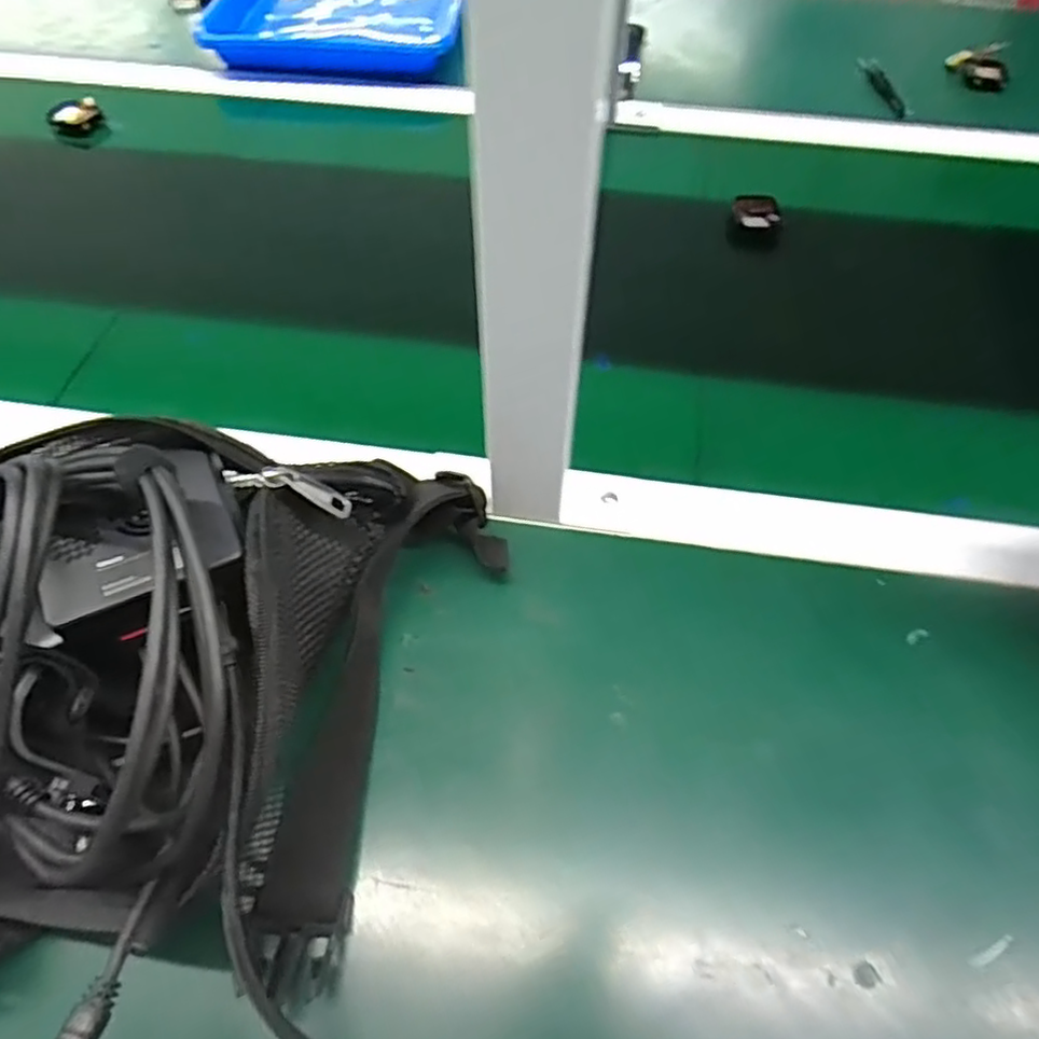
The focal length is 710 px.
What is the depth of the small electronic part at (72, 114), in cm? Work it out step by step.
Edge pixels: (46, 117), (105, 117)
Physical span across the view ≈ 5.3 cm
Apparent span = 105 − 46 = 59 px
Depth = focal length × physical span / apparent span = 710 × 5.3 / 59 = 63.8 cm
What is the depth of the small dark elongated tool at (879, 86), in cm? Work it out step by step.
Edge pixels: (861, 59), (904, 118)
Physical span across the view ≈ 7.1 cm
Apparent span = √((904 − 861)² + (118 − 59)²) = 73 px
Depth = focal length × physical span / apparent span = 710 × 7.1 / 73 = 69.1 cm
